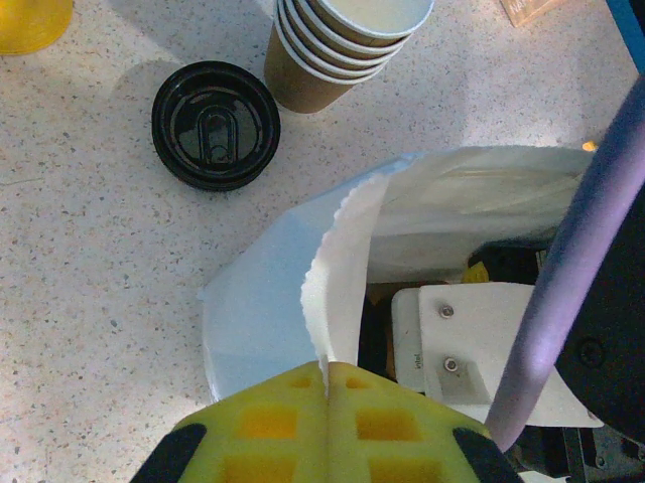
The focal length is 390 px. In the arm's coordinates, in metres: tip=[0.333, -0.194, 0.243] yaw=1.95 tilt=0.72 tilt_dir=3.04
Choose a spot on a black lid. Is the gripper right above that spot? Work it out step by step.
Black lid: pixel (216, 118)
Spot straight below the gripper: (216, 326)
Gap right in the image ≈ -0.012 m
Gap up in the image ≈ 0.157 m
Image right, in the arm's axes = (cos(yaw), sin(yaw)) = (cos(1.95), sin(1.95)) = (-0.370, 0.929)
Image up, in the arm's axes = (-sin(yaw), cos(yaw)) = (-0.929, -0.370)
Move = gap right × image right + gap up × image up = -0.012 × (-0.370, 0.929) + 0.157 × (-0.929, -0.370) = (-0.141, -0.069) m
Goal = tip + move = (0.333, -0.194) + (-0.141, -0.069) = (0.192, -0.263) m
Distance to move = √((-0.141)² + (-0.069)²) = 0.157 m
Lined up (within 0.02 m)? 0.157 ≥ 0.02, so no
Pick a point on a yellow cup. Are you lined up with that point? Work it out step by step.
Yellow cup: pixel (32, 24)
Spot straight below the gripper: (216, 326)
Gap right in the image ≈ -0.134 m
Gap up in the image ≈ 0.203 m
Image right, in the arm's axes = (cos(yaw), sin(yaw)) = (cos(1.95), sin(1.95)) = (-0.370, 0.929)
Image up, in the arm's axes = (-sin(yaw), cos(yaw)) = (-0.929, -0.370)
Move = gap right × image right + gap up × image up = -0.134 × (-0.370, 0.929) + 0.203 × (-0.929, -0.370) = (-0.139, -0.200) m
Goal = tip + move = (0.333, -0.194) + (-0.139, -0.200) = (0.194, -0.394) m
Distance to move = √((-0.139)² + (-0.200)²) = 0.244 m
Lined up (within 0.02 m)? 0.244 ≥ 0.02, so no
